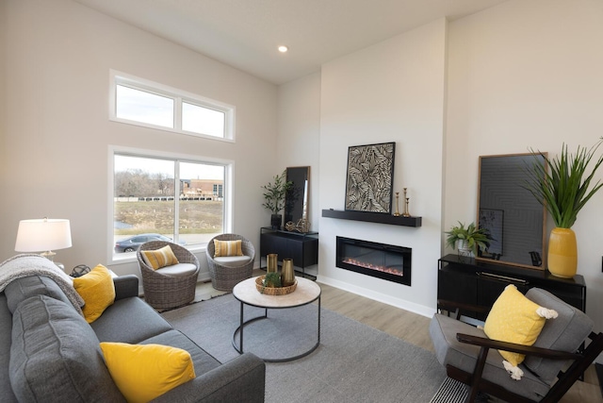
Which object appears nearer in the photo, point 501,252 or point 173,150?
point 501,252

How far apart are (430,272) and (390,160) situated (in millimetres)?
1564

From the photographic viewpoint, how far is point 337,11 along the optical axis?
330 cm

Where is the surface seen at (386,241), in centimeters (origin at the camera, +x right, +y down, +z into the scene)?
(122, 57, 387)

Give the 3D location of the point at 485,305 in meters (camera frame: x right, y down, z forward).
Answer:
(1.87, 1.05, 2.75)

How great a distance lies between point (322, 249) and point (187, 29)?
3.88 m

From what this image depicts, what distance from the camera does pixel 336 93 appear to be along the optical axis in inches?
175

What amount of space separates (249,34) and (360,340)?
13.7 ft

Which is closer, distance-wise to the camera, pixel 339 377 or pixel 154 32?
pixel 339 377

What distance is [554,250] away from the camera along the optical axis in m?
2.52

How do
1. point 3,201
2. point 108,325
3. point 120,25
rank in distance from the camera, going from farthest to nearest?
point 120,25 > point 3,201 > point 108,325

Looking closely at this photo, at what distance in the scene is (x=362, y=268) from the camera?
4148 millimetres

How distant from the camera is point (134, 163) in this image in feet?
13.0

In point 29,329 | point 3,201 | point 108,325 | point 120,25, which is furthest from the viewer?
point 120,25

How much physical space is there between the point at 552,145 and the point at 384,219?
6.27 ft

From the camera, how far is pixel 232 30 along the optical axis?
3.77 meters

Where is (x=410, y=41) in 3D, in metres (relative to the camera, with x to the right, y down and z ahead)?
(1.47, -2.15, 3.65)

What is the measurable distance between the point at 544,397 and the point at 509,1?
3853 millimetres

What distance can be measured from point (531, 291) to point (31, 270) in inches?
146

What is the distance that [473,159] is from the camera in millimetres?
3289

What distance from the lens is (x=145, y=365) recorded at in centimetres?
112

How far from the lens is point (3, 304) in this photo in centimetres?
157

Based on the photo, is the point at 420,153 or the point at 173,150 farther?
the point at 173,150
